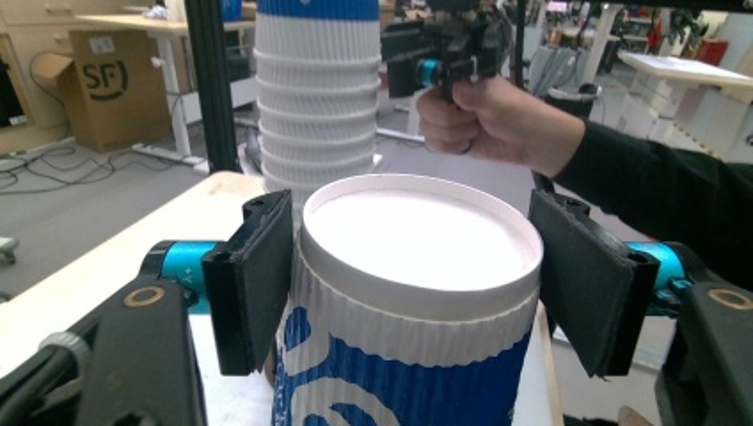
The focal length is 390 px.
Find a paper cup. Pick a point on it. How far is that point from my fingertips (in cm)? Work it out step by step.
Where the fingertips would meet: pixel (409, 238), depth: about 11.4 cm
Paper cup: pixel (404, 334), depth: about 7.3 cm
Forward = object depth - fingertip depth = 7.3 - 11.4 = -4.1 cm
Right of the fingertips: about -0.4 cm
Down from the fingertips: about 1.6 cm
Distance = sqrt(forward^2 + right^2 + down^2) = sqrt((-4.1)^2 + (-0.4)^2 + 1.6^2) = 4.4 cm
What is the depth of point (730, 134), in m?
2.962
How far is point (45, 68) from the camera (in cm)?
205.4
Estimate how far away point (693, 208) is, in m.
0.334
